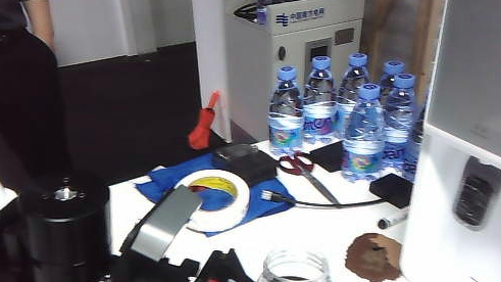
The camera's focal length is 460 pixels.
The physical width of the bottle at [362, 144] comes out to 6.2 cm.
The distance from the bottle at [362, 144] to the tape roll at [206, 221] is 30.0 cm.
Tip to tip, the bottle at [362, 144] measures about 16.7 cm.
